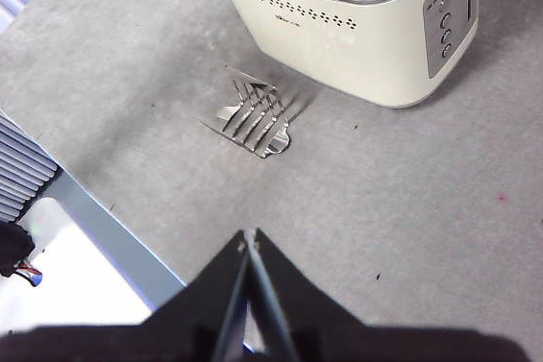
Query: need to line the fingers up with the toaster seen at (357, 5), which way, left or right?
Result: right
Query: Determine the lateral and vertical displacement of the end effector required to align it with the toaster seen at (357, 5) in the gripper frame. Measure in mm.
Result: right by 84 millimetres, up by 60 millimetres
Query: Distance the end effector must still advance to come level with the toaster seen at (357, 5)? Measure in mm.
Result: 253 millimetres
